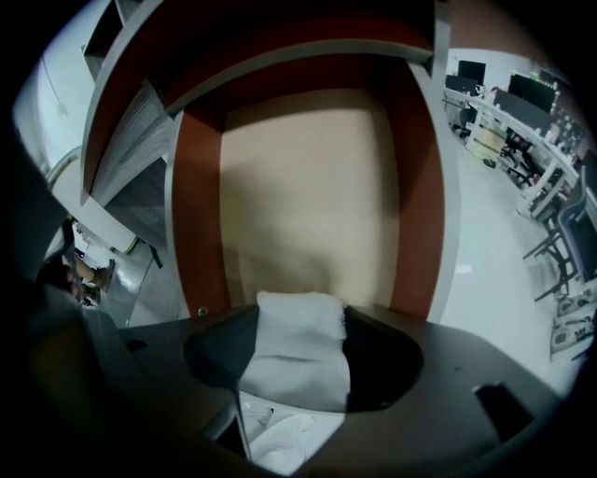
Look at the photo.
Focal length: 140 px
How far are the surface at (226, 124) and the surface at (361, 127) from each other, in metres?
0.154 m
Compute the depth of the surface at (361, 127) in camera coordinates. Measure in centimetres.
10.3 cm
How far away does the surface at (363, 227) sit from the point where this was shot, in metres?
0.117 m
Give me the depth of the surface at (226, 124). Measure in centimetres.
13.4 cm
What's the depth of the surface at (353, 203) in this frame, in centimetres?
11.6 cm
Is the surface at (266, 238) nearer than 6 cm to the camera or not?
no
